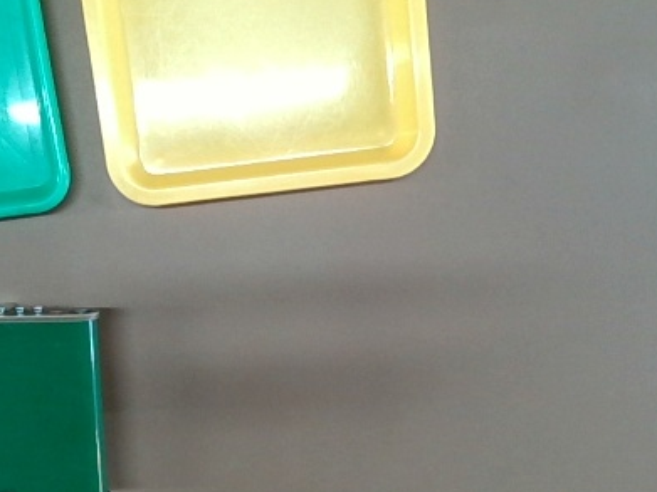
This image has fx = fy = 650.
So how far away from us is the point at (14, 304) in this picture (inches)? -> 21
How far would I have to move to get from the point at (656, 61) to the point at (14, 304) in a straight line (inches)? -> 23
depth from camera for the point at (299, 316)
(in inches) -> 22
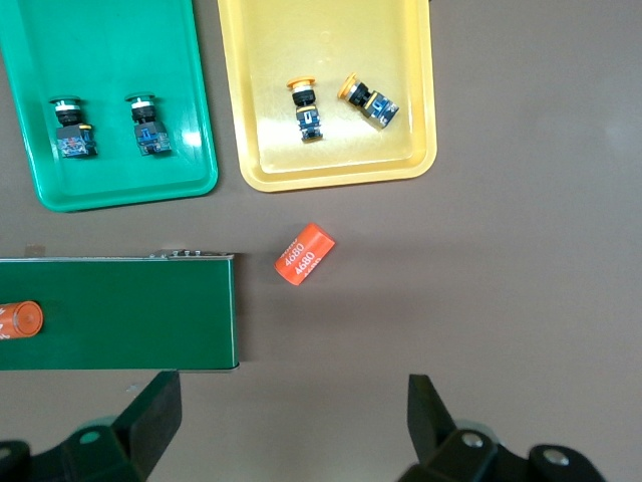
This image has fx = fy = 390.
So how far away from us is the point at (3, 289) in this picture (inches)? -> 20
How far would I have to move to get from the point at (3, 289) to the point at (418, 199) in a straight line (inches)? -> 22
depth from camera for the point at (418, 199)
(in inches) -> 22
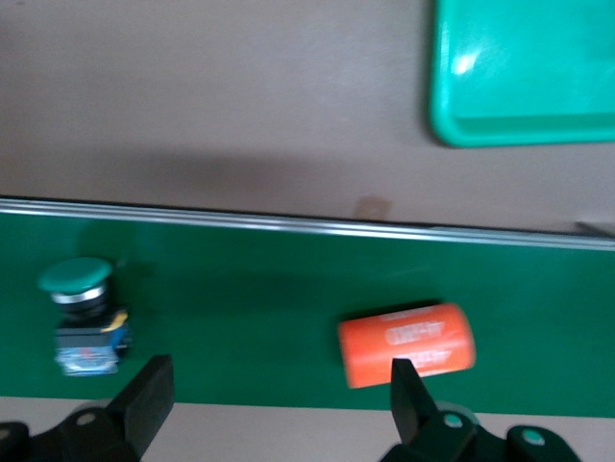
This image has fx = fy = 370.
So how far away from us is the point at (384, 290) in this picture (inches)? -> 11
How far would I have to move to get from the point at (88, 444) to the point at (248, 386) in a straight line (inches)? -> 8
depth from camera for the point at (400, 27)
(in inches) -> 11
